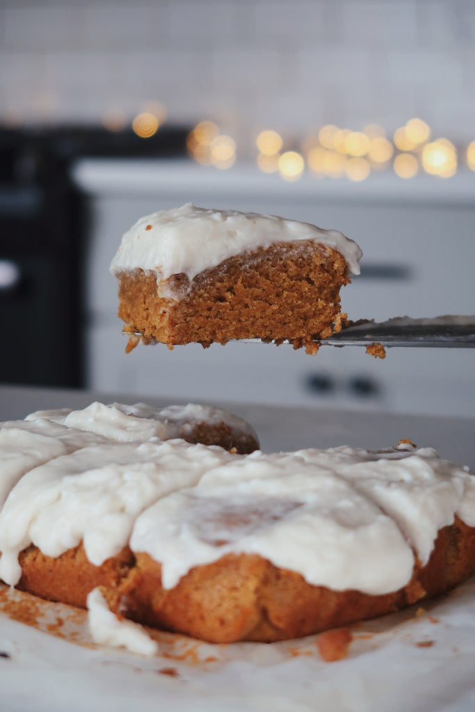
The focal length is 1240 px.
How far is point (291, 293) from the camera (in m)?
0.37
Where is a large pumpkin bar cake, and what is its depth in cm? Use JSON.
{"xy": [231, 277], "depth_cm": 36.5}
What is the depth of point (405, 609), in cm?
31.4
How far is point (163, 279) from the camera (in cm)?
35.7
